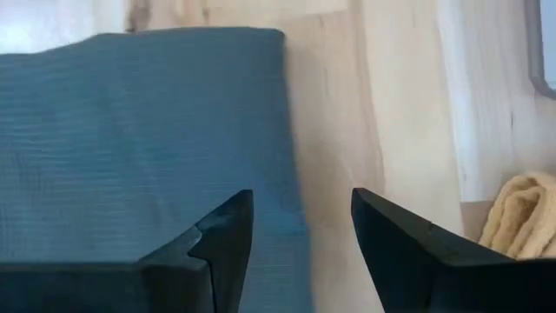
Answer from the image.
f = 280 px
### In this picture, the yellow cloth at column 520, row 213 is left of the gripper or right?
right

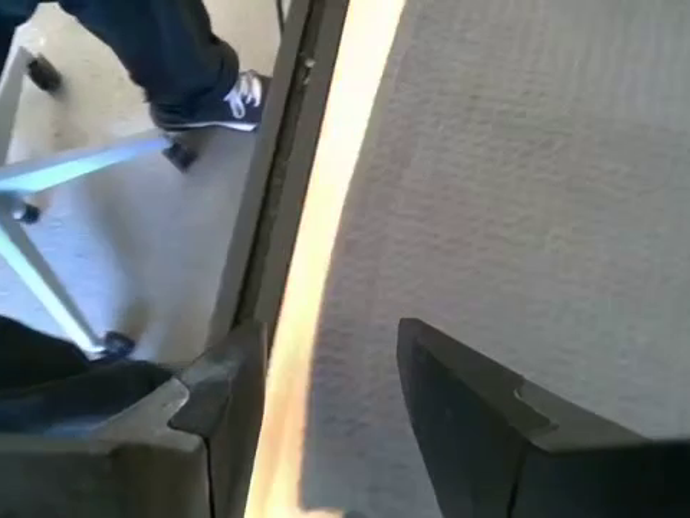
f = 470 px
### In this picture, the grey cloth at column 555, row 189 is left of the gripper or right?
right

